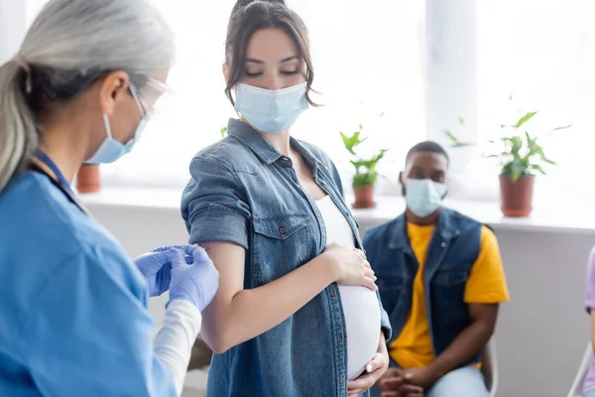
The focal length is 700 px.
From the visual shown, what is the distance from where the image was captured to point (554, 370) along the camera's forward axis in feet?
7.80

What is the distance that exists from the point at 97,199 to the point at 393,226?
1.31 m

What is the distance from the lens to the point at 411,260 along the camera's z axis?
2.20 m

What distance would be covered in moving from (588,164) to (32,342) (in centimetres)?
206

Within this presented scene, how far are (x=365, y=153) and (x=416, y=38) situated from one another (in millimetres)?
463

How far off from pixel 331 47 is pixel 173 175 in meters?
0.92

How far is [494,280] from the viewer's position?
213 cm

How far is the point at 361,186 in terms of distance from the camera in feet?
8.33

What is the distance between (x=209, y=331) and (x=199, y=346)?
140cm

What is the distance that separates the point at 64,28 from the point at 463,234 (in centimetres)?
153

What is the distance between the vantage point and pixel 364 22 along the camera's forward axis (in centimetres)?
261

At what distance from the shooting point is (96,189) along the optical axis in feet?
10.1

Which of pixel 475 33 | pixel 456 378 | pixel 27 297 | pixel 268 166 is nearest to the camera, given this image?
pixel 27 297

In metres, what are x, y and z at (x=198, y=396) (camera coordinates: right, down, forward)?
(-0.40, 0.80, 2.80)

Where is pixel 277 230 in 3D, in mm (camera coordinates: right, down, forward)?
(-35, 56, 1206)

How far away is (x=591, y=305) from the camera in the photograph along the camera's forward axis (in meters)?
1.87

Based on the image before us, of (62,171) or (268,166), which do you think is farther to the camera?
(268,166)

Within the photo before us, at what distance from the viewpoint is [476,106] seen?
8.35ft

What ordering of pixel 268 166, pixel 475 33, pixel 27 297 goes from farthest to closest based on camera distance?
pixel 475 33, pixel 268 166, pixel 27 297

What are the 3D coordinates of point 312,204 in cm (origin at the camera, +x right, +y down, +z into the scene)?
(3, 1, 129)

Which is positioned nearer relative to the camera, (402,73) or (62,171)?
(62,171)

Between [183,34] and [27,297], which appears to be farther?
[183,34]

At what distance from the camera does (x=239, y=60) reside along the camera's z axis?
49.6 inches
